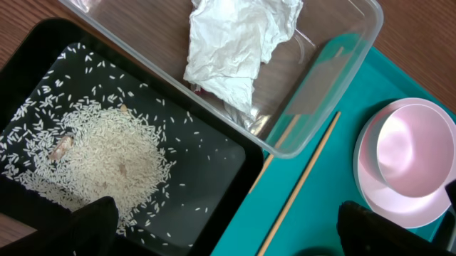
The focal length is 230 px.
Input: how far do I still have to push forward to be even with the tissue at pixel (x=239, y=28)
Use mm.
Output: That'd be 201 mm.
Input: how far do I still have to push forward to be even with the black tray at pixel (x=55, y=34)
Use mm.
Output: That'd be 186 mm.
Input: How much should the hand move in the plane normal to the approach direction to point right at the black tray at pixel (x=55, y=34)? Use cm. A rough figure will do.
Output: It's 18 cm to the left and 6 cm up.
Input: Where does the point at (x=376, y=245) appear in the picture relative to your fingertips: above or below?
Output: The point at (x=376, y=245) appears below the fingertips in the picture.
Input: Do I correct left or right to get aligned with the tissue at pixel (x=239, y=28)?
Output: I'd say right.
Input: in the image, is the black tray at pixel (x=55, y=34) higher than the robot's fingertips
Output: Yes.
